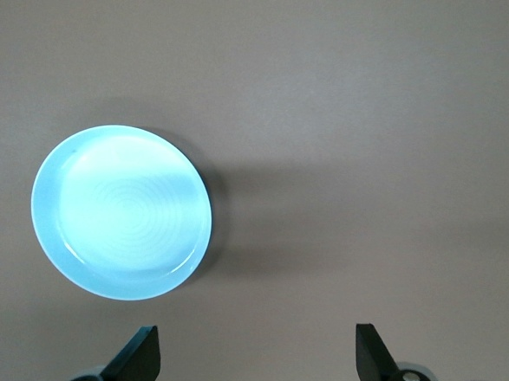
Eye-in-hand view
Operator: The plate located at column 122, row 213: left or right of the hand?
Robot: Left!
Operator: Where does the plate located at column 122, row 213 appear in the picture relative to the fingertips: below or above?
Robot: In the picture, the plate located at column 122, row 213 is above the fingertips.
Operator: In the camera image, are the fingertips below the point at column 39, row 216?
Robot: Yes.
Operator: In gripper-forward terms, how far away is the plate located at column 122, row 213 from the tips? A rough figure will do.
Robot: 8 in from the fingertips.
